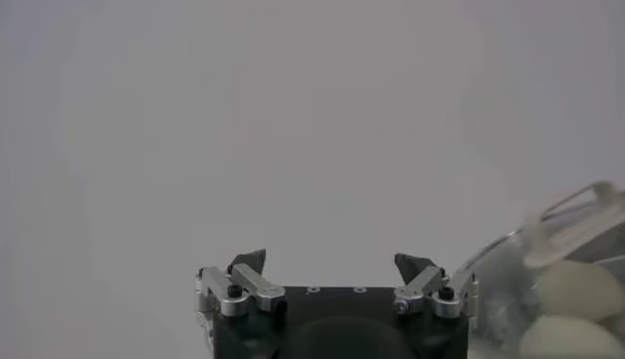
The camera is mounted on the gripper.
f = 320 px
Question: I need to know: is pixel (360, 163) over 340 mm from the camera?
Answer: yes

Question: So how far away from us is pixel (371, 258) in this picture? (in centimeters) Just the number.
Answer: 48.2

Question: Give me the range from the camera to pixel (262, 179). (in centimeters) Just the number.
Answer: 50.0

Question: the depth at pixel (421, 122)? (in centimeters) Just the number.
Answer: 47.2

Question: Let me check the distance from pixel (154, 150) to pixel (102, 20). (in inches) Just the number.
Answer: 8.9

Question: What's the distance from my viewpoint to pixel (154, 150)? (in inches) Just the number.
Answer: 20.3

